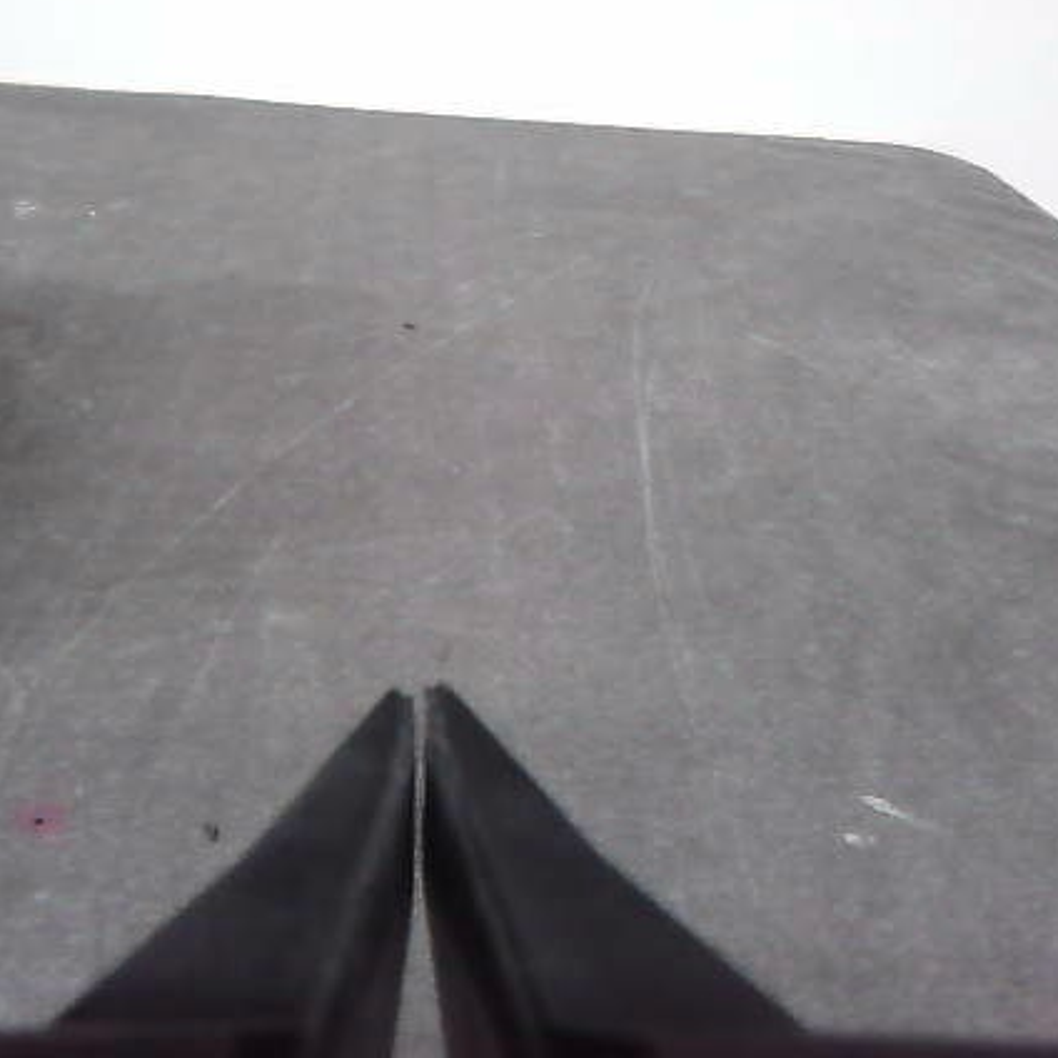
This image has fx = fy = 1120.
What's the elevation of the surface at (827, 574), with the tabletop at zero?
The surface at (827, 574) is 0 mm above the tabletop.
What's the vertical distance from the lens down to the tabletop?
The lens's height over the tabletop is 207 mm.
